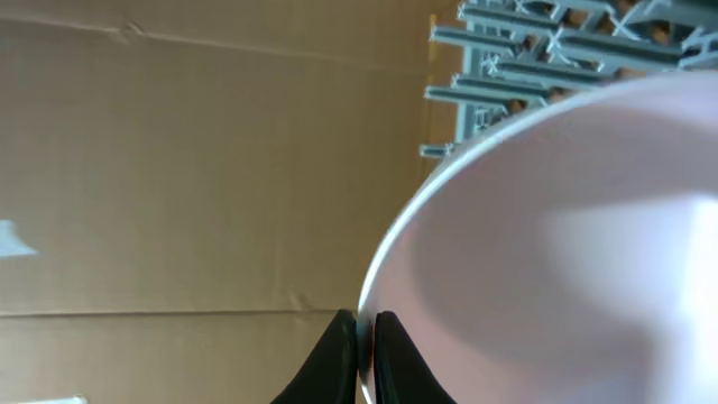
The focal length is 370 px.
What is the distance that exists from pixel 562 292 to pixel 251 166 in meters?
0.468

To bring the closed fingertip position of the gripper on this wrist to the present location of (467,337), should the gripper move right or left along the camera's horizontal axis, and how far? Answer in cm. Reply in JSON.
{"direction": "right", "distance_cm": 3.6}

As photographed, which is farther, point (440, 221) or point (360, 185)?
point (360, 185)

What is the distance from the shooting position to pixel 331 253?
0.565 metres

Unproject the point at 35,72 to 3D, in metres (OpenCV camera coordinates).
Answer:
(-0.400, -0.160, 0.442)

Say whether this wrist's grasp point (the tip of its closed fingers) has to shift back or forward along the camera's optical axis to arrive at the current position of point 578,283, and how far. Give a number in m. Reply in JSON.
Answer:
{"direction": "forward", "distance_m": 0.020}

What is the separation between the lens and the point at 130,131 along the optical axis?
477mm

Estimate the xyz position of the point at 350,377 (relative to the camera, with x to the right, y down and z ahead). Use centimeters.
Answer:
(-0.2, 3.3, 6.9)

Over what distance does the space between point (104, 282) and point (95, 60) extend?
0.959 ft

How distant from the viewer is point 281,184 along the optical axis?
53.4cm

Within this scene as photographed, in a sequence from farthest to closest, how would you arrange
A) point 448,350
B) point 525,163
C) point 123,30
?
1. point 123,30
2. point 448,350
3. point 525,163

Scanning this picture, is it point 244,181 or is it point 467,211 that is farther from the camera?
point 244,181

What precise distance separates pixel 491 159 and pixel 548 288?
0.171ft

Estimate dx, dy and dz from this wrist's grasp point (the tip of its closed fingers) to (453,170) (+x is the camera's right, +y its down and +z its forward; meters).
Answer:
(0.024, -0.042, -0.005)

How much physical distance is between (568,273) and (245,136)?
1.556ft

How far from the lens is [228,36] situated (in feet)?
1.607

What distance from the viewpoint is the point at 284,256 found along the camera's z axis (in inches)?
21.63

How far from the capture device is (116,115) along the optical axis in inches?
18.49

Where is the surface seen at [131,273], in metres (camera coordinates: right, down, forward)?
(-0.320, 0.098, 0.502)

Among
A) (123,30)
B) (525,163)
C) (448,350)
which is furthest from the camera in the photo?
(123,30)

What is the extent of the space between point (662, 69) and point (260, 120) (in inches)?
17.50

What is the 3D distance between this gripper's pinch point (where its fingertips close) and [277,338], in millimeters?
518

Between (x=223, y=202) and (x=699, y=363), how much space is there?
19.96 inches

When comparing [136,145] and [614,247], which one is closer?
[614,247]

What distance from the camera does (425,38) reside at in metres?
0.555

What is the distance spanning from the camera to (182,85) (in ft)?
1.588

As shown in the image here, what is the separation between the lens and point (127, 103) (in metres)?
0.471
